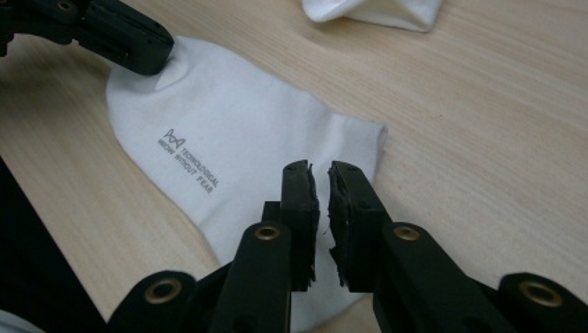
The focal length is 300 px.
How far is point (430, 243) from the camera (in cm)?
6.5
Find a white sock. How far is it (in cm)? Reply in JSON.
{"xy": [215, 124], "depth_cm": 15.6}
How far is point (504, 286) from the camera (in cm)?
5.5
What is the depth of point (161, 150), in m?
0.15
